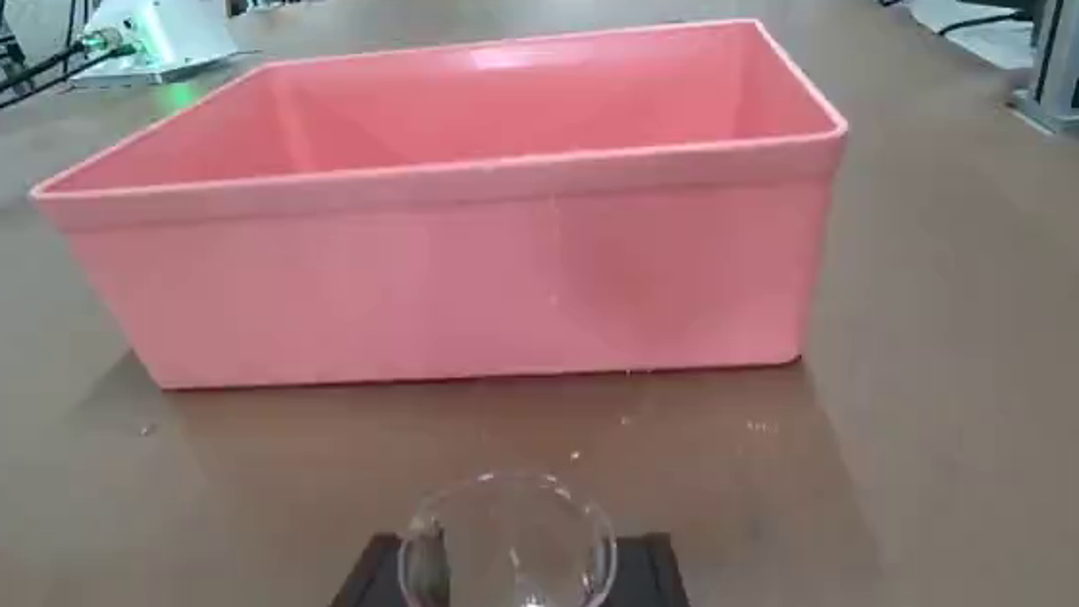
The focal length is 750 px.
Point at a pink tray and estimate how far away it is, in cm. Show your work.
Pixel: (594, 201)
Opposite edges: (56, 223), (829, 189)
Span in the image = sqrt((829 - 56)^2 + (223 - 189)^2) = 774 px
Real span: about 30.0 cm
Depth = focal length * real span / span in the image = 750 * 30.0 / 774 = 29.1 cm
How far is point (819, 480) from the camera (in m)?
0.261
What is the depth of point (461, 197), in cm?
27.7
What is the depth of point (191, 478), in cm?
29.5
